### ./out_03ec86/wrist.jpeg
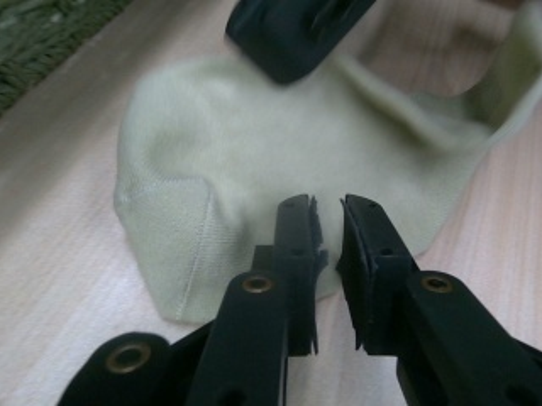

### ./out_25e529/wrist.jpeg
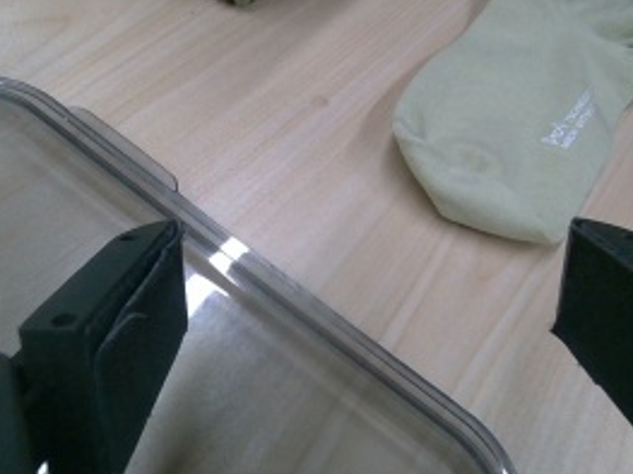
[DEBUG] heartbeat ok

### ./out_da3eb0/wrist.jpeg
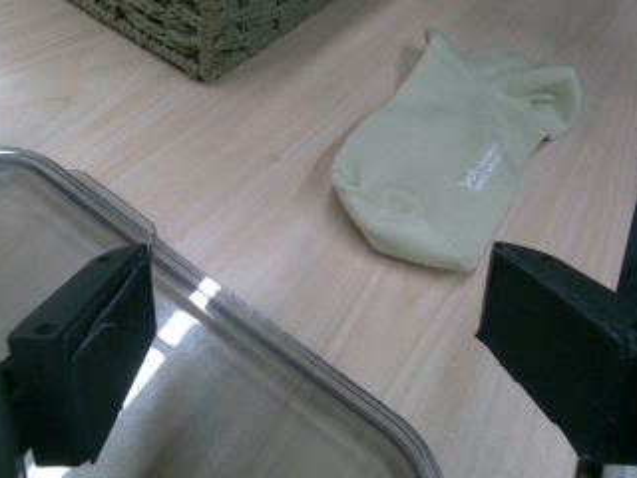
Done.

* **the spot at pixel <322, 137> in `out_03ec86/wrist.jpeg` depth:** 131 mm
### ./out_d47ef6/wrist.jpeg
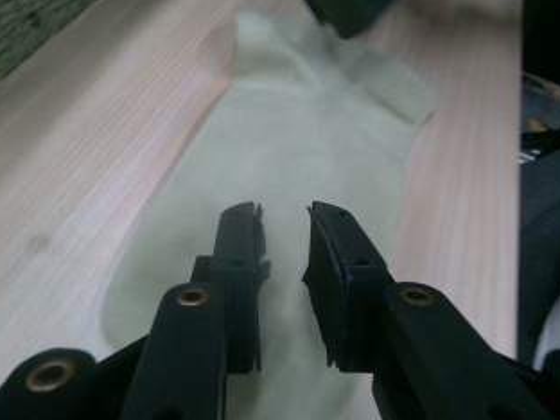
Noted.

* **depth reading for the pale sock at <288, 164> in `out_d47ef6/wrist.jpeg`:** 136 mm
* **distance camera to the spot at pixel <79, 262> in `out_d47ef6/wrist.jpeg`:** 109 mm
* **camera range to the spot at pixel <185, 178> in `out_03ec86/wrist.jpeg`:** 101 mm
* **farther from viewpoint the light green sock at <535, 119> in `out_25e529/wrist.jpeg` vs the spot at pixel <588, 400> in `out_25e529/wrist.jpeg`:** the light green sock at <535, 119> in `out_25e529/wrist.jpeg`
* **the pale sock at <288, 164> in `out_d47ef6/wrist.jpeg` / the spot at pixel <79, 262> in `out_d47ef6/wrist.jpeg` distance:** 74 mm
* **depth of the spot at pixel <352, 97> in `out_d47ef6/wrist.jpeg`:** 175 mm
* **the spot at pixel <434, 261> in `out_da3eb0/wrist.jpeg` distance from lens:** 173 mm
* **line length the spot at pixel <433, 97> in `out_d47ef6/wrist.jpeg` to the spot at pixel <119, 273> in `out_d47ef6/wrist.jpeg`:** 158 mm
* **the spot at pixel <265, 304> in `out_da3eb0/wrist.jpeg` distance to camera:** 150 mm
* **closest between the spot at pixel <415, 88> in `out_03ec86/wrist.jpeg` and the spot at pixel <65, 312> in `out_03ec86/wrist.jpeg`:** the spot at pixel <65, 312> in `out_03ec86/wrist.jpeg`
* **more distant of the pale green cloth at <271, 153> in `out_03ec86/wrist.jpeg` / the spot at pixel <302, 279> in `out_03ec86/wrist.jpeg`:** the pale green cloth at <271, 153> in `out_03ec86/wrist.jpeg`
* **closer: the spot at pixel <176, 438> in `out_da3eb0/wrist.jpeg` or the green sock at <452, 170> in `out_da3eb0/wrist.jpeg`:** the spot at pixel <176, 438> in `out_da3eb0/wrist.jpeg`
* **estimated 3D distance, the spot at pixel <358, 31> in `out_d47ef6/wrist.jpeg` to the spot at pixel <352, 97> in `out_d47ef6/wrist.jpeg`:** 32 mm
